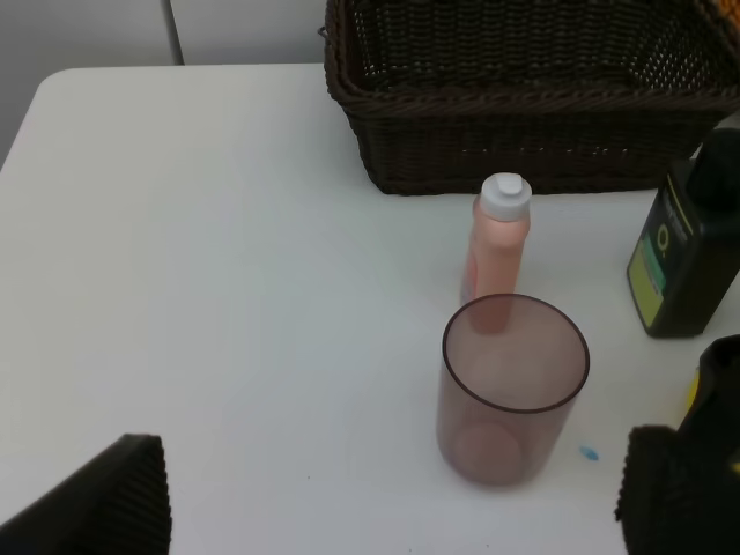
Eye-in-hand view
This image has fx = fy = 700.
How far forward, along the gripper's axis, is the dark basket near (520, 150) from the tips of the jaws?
41.8 centimeters

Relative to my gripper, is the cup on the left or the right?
right

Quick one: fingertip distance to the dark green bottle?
33.7 centimeters

